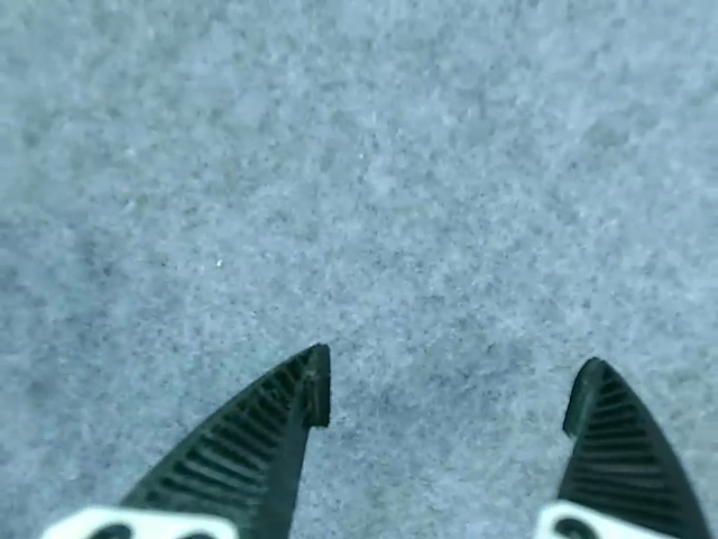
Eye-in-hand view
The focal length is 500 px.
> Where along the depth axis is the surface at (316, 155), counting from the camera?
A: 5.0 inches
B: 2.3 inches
A
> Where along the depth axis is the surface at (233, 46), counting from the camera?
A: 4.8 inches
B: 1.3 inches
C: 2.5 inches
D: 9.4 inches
A
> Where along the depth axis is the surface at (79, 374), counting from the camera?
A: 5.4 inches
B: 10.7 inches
A
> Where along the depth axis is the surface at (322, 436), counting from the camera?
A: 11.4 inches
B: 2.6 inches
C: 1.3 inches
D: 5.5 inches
D
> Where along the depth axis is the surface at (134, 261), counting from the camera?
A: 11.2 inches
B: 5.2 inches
B
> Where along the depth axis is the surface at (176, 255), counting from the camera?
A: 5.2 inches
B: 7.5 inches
A
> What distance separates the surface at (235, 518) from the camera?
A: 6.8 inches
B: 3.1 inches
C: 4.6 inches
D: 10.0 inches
B
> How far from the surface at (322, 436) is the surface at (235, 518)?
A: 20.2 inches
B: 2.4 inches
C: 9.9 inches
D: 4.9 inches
B
